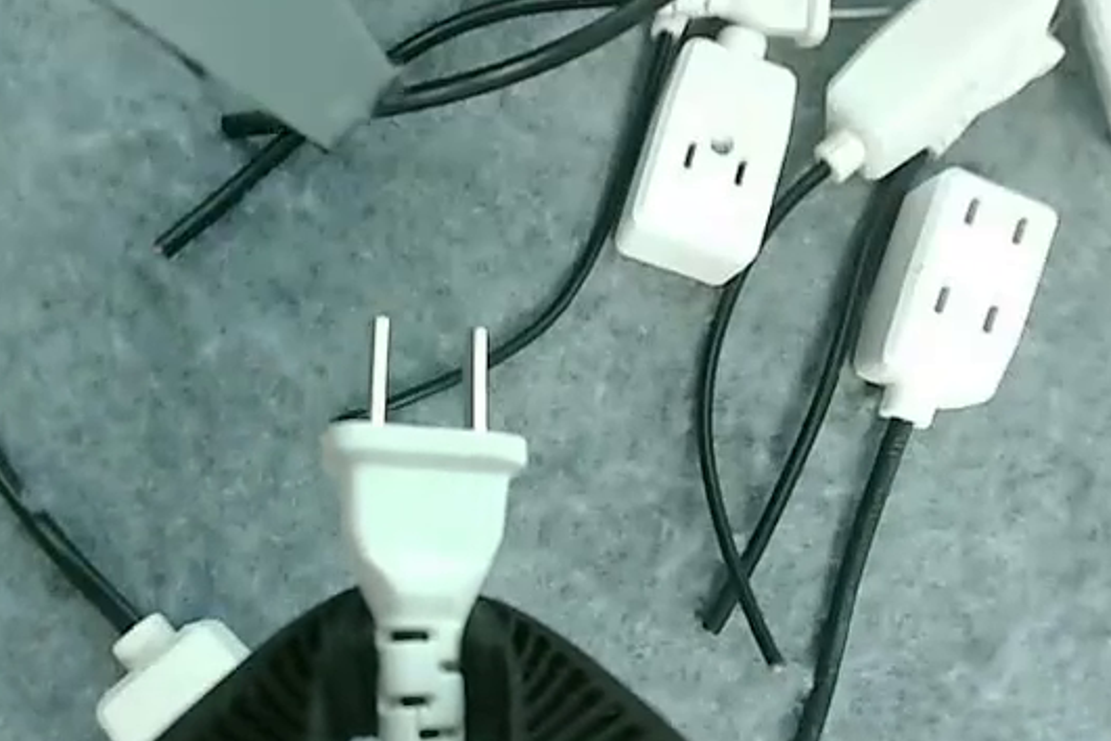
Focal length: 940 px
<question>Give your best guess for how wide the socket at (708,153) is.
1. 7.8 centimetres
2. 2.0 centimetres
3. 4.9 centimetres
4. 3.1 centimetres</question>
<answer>4</answer>
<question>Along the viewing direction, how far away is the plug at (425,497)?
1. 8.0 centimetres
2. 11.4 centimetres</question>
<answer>2</answer>
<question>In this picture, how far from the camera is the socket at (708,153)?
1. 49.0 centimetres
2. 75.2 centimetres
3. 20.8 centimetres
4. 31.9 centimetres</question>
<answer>3</answer>
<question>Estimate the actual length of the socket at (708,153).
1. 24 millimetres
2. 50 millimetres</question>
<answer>2</answer>
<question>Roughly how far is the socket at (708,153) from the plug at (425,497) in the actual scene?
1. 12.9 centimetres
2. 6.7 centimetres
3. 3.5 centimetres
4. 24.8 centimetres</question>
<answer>1</answer>
